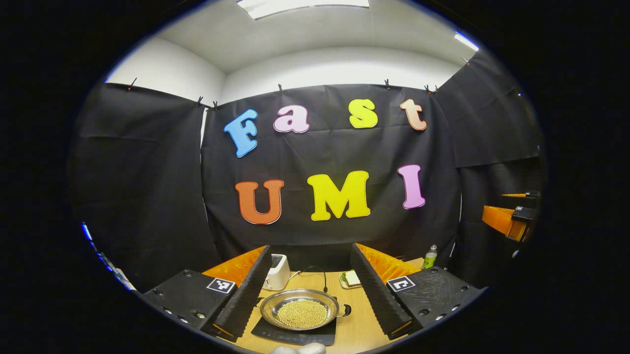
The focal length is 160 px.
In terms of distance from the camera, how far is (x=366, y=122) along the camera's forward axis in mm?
859

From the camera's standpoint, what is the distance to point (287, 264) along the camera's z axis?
0.675 m

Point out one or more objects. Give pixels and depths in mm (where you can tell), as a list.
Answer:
- green bottle [430,256]: 463 mm
- black induction cooktop [295,335]
- silver pot [301,309]
- black cable [326,289]
- white toaster [276,271]: 542 mm

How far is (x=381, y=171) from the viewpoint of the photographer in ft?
2.694

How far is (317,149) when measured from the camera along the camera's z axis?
2.830 feet

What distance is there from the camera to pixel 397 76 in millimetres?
918

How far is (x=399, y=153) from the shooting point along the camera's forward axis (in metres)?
0.815

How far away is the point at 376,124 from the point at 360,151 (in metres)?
0.235

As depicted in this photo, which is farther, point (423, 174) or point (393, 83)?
point (393, 83)

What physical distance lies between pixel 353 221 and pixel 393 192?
28.6cm

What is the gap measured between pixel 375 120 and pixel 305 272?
1122 mm

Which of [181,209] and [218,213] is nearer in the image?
[181,209]

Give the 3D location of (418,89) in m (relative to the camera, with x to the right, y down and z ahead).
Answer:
(0.811, -0.799, 0.833)

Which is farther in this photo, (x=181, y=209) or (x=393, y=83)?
(x=393, y=83)

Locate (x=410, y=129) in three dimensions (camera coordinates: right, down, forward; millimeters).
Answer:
(605, -355, 818)

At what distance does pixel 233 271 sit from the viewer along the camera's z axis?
0.272 feet

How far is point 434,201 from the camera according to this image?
2.403 ft

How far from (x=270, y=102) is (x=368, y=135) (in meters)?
0.681
